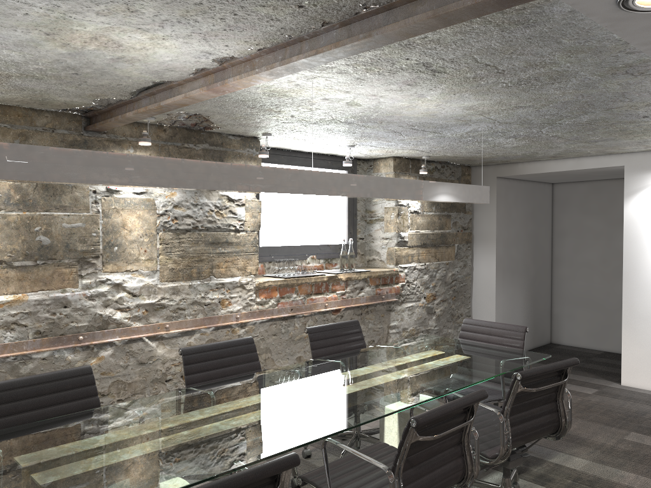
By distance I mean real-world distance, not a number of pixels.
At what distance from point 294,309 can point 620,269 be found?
417 centimetres

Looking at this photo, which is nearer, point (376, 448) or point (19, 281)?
point (376, 448)

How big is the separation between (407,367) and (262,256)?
6.61 feet

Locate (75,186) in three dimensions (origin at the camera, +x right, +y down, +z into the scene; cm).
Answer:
(-148, -34, 334)

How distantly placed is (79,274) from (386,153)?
290 cm

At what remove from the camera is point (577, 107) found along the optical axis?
3179 millimetres

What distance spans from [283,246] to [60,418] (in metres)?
2.81

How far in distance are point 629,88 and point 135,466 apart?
8.89 feet

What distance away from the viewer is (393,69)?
94.4 inches

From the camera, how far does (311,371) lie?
3.01m

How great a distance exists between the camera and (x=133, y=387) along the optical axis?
361 centimetres

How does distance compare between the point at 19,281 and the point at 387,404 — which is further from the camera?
the point at 19,281

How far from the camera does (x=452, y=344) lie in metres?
3.70

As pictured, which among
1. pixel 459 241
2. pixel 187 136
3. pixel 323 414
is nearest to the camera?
pixel 323 414

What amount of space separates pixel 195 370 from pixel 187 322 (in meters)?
0.88

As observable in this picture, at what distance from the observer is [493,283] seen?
6172 millimetres

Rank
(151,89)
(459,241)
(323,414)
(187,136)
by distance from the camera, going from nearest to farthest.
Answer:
1. (323,414)
2. (151,89)
3. (187,136)
4. (459,241)

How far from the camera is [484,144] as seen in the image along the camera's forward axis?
4.61 meters

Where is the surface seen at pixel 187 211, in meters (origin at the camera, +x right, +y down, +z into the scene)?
(-0.94, -0.22, 3.83)

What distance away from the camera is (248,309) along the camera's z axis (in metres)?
4.21

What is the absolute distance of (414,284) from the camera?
5.59m

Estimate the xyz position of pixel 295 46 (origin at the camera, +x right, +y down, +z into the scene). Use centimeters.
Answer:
(-11, -71, 203)

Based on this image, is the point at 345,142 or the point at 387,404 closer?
the point at 387,404
